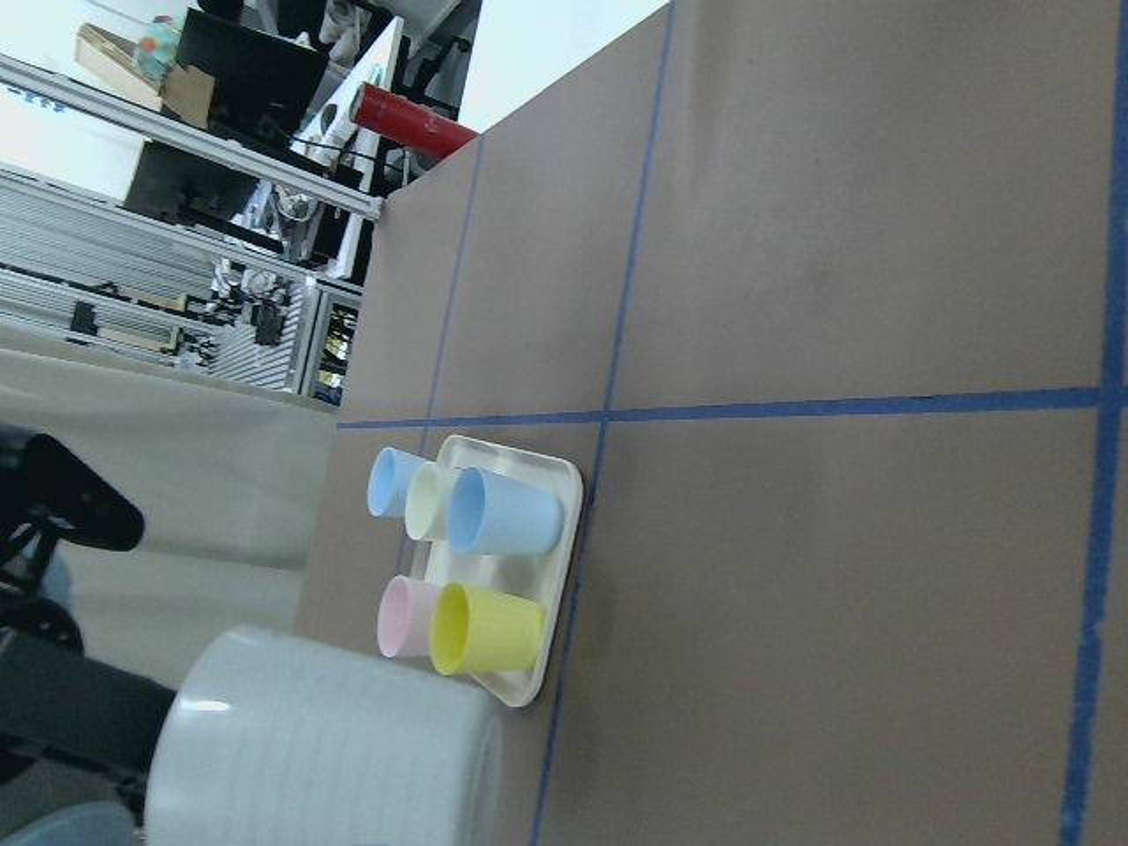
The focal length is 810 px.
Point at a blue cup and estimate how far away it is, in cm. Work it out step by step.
Pixel: (499, 515)
Opposite edges: (450, 505), (560, 530)
Apparent span = sqrt((560 - 450)**2 + (530 - 505)**2) = 113 px
Physical span ~ 10.2 cm
Distance from the camera = focal length * physical span / apparent span = 810 * 10.2 / 113 = 73.1 cm
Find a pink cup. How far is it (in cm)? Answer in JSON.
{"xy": [409, 600], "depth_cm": 75.1}
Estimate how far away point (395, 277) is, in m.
1.287
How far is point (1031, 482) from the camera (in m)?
0.387
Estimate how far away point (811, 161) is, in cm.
55.8
